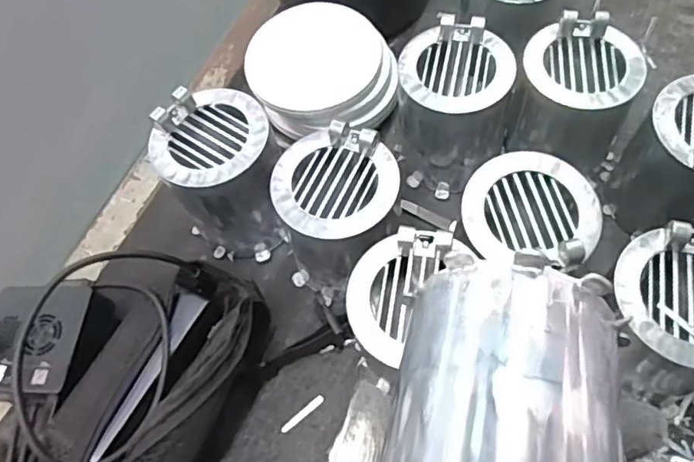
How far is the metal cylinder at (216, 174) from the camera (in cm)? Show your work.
Edges: (217, 88), (217, 259)
True span ≈ 13.5 cm
Span in pixels = 259 − 88 = 171 px
Focal length ≈ 570 px
Depth = focal length × true span ÷ span in pixels = 570 × 13.5 ÷ 171 = 45.0 cm
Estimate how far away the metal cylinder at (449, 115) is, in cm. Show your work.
Edges: (454, 14), (449, 191)
True span ≈ 14.6 cm
Span in pixels = √((454 − 449)² + (191 − 14)²) = 177 px
Depth = focal length × true span ÷ span in pixels = 570 × 14.6 ÷ 177 = 47.0 cm
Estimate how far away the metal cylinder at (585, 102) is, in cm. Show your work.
Edges: (605, 11), (561, 159)
True span ≈ 12.6 cm
Span in pixels = √((605 − 561)² + (159 − 11)²) = 154 px
Depth = focal length × true span ÷ span in pixels = 570 × 12.6 ÷ 154 = 46.6 cm
